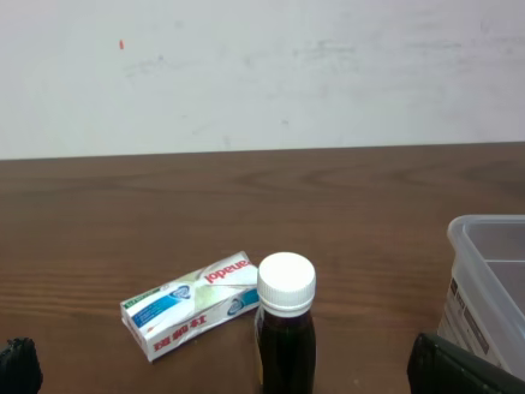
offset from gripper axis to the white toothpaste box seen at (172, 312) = 3.1cm left, then 11.9cm down
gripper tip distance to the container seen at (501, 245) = 24.2cm
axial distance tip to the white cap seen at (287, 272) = 9.5cm
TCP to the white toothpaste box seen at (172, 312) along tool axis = 15.8cm
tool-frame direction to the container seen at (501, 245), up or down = down
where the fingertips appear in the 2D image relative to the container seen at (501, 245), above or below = below
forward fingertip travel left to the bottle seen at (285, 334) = 8.4cm
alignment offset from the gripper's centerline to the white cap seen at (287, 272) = 3.8cm right, then 4.0cm down
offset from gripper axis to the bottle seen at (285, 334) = 3.7cm right, then 7.1cm down
